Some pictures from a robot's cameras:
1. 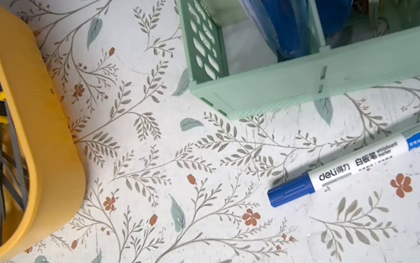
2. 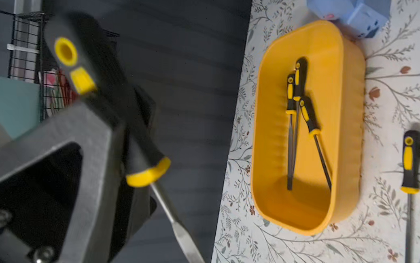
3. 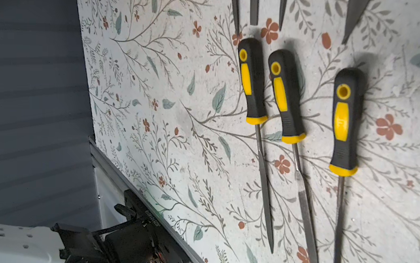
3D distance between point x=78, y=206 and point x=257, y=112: 25.4 inches
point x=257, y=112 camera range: 8.3 inches
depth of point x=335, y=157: 6.3 inches
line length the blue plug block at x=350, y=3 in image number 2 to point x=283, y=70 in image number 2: 6.7 inches
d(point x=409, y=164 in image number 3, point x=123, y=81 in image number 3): 15.8 inches
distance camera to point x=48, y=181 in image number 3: 26.4 inches
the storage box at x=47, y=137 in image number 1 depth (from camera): 10.8 inches
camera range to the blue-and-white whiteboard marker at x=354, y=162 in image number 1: 7.9 inches
